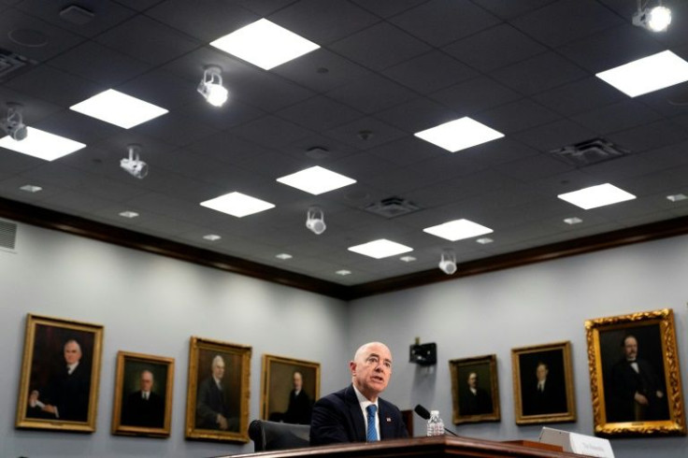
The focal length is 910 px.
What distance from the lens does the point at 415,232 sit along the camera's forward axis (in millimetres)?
15430

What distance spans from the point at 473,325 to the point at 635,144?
6333 mm

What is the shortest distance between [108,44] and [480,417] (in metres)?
10.3

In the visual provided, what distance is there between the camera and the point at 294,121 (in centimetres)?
1099

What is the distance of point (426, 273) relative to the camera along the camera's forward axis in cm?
1792

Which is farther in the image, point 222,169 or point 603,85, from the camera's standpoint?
point 222,169

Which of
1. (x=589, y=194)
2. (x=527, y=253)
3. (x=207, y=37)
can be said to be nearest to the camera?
(x=207, y=37)

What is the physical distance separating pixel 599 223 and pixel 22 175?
9.02 metres

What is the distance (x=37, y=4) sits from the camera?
332 inches

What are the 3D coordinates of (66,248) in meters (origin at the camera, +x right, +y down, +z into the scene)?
(-4.46, 0.31, 14.66)

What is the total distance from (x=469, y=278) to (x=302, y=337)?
3543mm

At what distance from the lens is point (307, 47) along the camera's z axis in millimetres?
9203

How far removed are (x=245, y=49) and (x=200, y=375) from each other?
8258mm

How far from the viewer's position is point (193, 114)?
10828mm

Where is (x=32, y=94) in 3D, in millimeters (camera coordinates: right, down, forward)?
(-3532, -1520, 10312)

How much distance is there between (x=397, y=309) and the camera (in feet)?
60.6

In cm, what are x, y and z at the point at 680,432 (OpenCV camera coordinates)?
(519, 313, 1402)

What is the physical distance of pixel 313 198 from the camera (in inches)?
537

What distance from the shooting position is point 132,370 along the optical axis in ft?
49.4

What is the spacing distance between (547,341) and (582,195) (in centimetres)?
342

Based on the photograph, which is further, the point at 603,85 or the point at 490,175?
the point at 490,175

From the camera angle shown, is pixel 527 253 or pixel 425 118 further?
pixel 527 253

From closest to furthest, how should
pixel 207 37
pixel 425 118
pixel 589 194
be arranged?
pixel 207 37, pixel 425 118, pixel 589 194
